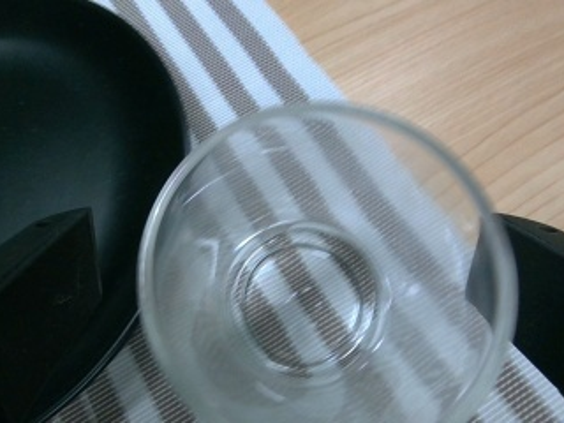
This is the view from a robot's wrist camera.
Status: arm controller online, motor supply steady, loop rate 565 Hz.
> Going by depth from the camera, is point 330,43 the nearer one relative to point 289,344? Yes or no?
no
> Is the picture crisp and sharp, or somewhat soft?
The picture is somewhat soft and slightly blurry.
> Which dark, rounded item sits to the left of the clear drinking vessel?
A black plate or bowl
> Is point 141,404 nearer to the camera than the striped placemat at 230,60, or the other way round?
point 141,404
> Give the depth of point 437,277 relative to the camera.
6.0 in
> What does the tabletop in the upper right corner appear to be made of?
It appears to be made of light wood or a wood-look material.
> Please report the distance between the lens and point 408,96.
7.4 in
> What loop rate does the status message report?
565 Hz
